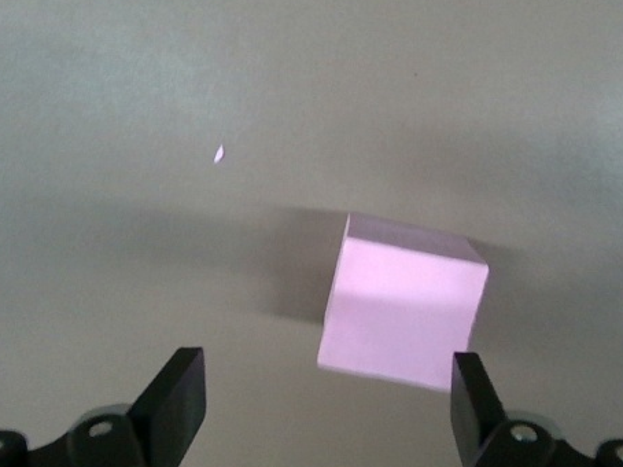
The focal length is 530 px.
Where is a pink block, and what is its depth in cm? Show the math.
Location: (409, 282)
Endpoints: (332, 288), (473, 319)
Size in the image = √((473 − 332)² + (319 − 288)²) = 144 px
Physical size ≈ 6.2 cm
Distance = focal length × physical size ÷ size in the image = 530 × 6.2 ÷ 144 = 22.8 cm
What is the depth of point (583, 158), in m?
0.284
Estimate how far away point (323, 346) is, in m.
0.231
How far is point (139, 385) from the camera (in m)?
0.298
